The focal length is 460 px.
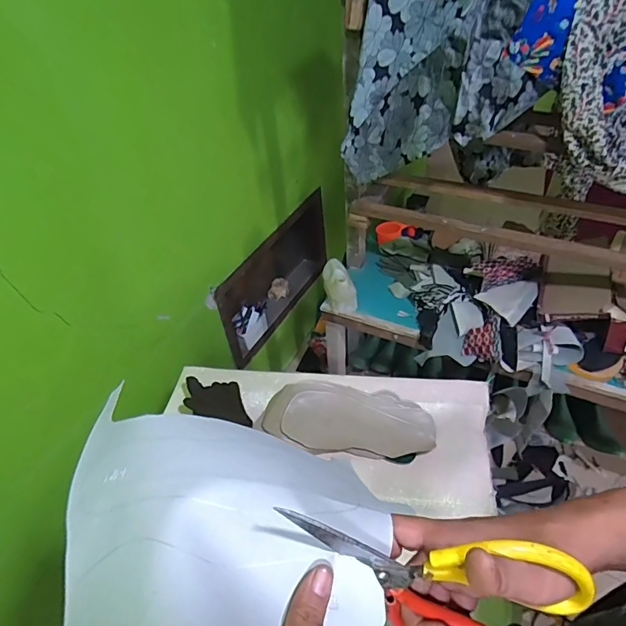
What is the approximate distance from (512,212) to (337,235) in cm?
76.3

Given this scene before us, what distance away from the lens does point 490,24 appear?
29.75 inches

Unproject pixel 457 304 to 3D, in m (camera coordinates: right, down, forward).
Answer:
(0.345, -0.021, 1.101)

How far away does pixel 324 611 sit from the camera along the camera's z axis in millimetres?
282

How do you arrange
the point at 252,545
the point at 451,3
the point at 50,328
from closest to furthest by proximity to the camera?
the point at 252,545
the point at 451,3
the point at 50,328

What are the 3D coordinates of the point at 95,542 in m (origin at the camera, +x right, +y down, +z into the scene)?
(-0.157, 0.165, 0.331)

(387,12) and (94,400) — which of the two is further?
(94,400)

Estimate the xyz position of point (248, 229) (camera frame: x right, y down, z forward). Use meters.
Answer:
(-0.194, -0.251, 1.374)

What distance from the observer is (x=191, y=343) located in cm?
123.5

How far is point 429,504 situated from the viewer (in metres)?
0.73

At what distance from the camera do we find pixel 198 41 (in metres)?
1.05

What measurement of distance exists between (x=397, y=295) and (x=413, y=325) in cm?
11.1

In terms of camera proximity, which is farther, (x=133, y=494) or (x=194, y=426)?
(x=194, y=426)

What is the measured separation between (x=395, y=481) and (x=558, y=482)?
895 millimetres

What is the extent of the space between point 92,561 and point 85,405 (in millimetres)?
737

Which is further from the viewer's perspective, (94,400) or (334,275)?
(334,275)

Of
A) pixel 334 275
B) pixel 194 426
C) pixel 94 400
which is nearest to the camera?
pixel 194 426

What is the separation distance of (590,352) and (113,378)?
3.471 feet

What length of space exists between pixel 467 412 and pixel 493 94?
0.57 metres

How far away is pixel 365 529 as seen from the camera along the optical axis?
1.068 feet

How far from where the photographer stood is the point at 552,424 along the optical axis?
4.235 ft

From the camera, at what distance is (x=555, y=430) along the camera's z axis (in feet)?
4.26

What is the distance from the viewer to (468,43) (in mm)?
770
